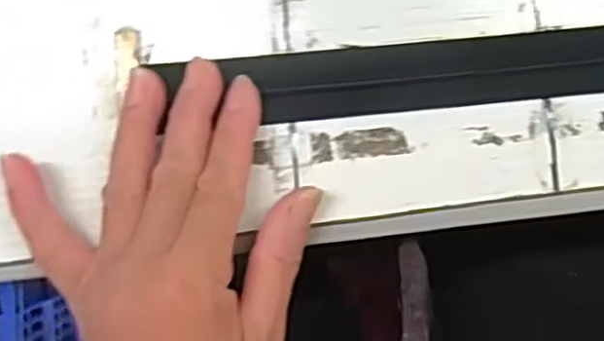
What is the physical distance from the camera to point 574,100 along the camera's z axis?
0.315 meters

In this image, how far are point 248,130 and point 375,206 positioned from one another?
0.210 feet

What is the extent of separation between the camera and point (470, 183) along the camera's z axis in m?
0.317

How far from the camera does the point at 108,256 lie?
0.304 m

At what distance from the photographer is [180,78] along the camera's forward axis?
1.047 ft

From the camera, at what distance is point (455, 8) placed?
1.048 feet

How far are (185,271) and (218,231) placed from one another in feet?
0.063

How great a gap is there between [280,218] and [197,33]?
90 millimetres

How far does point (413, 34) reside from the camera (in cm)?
32.1

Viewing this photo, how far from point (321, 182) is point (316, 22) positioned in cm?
7.1

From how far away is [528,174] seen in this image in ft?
1.038

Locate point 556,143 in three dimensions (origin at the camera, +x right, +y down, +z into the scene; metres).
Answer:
(0.115, -0.012, 0.316)

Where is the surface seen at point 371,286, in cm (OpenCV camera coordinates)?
(4.9, 7.8, 50.6)

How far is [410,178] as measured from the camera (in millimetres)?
319

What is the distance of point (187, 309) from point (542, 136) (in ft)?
0.542

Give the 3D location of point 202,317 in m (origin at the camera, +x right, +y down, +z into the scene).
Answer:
(-0.035, 0.053, 0.284)

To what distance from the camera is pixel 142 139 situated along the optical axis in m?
0.312
